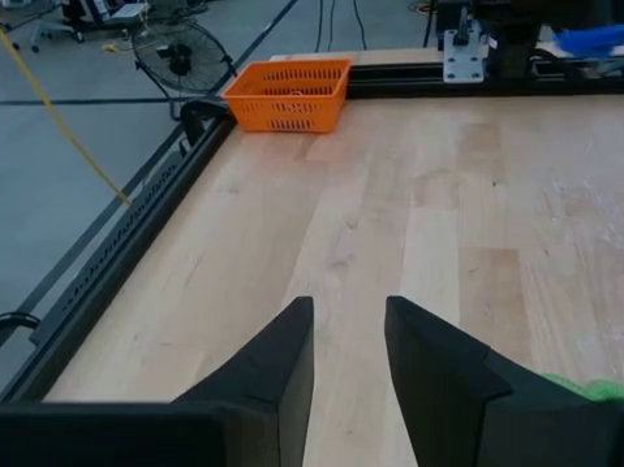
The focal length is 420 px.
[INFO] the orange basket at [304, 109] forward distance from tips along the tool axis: 0.448 meters
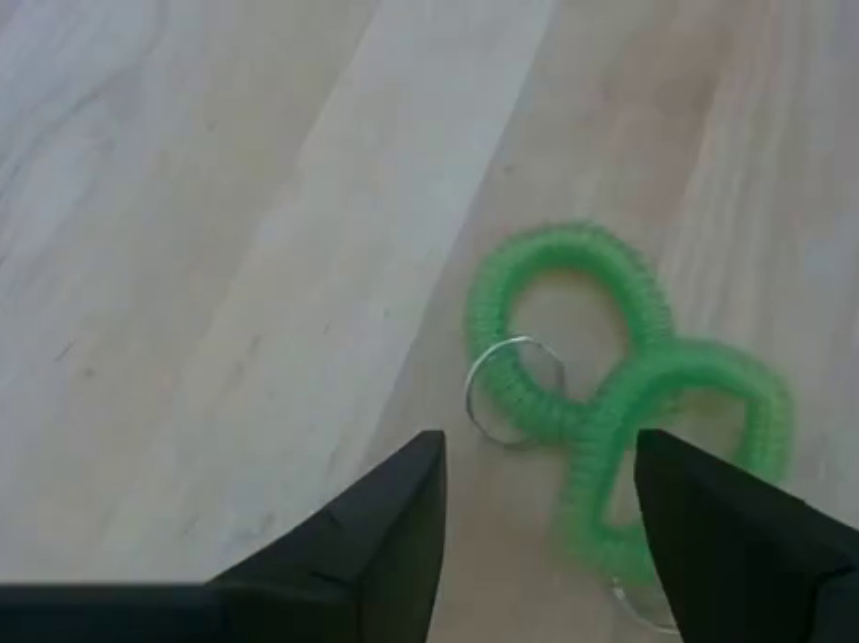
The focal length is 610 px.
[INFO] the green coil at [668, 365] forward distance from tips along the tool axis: 0.027 meters
